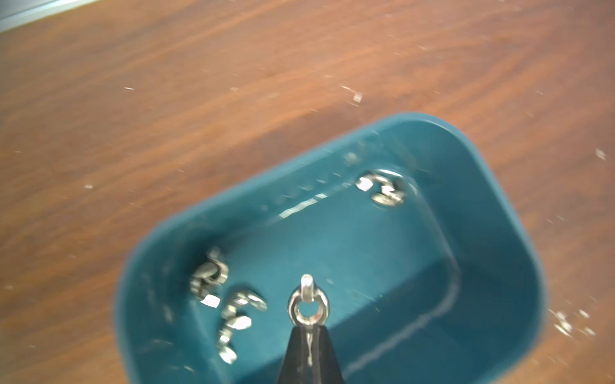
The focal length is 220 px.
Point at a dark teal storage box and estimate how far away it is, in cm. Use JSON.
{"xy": [426, 271], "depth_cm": 19.6}
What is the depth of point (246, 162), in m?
0.202
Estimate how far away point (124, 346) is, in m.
0.110
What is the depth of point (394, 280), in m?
0.192
